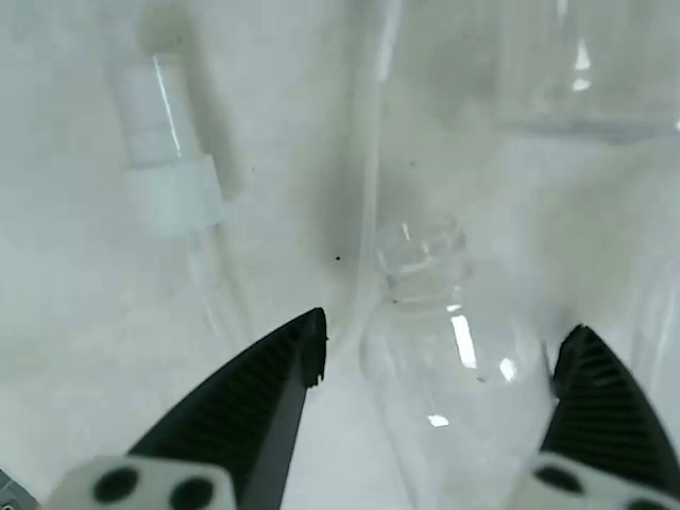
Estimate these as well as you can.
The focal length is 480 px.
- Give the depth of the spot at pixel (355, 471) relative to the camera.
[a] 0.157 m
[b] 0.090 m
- a
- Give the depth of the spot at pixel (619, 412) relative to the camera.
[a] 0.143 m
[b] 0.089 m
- b
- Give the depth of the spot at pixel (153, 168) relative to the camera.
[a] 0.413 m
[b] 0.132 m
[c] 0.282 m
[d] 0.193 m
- b
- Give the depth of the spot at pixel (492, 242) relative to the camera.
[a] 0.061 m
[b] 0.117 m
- b
